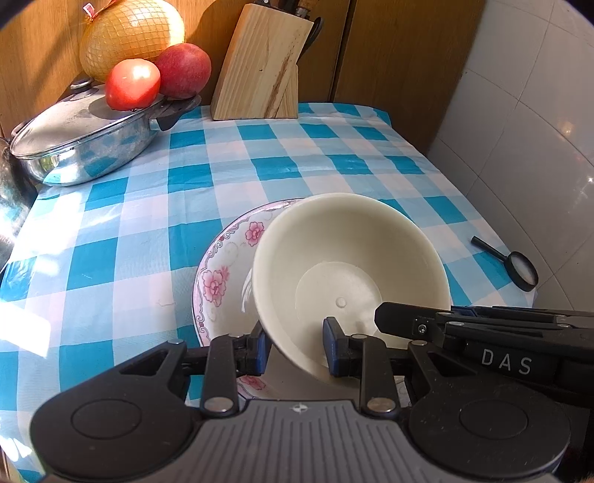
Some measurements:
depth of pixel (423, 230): 31.2 cm
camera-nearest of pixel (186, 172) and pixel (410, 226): Pixel (410, 226)
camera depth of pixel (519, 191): 48.2 cm
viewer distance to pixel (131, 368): 7.0 cm
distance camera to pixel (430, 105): 59.9 cm
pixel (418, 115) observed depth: 61.9 cm
